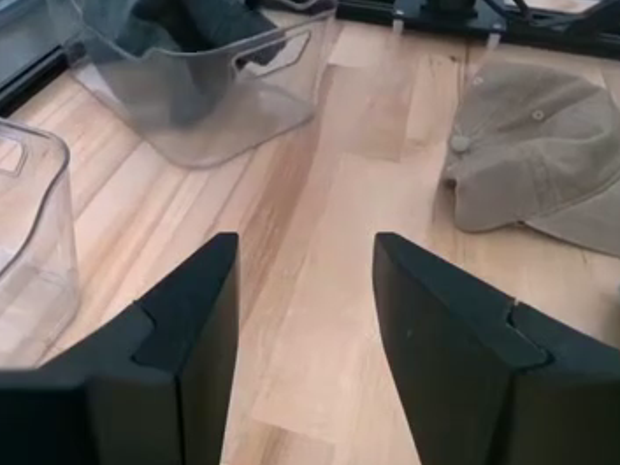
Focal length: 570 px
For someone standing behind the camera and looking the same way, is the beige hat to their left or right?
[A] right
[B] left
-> A
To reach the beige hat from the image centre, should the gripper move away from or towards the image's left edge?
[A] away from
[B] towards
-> A
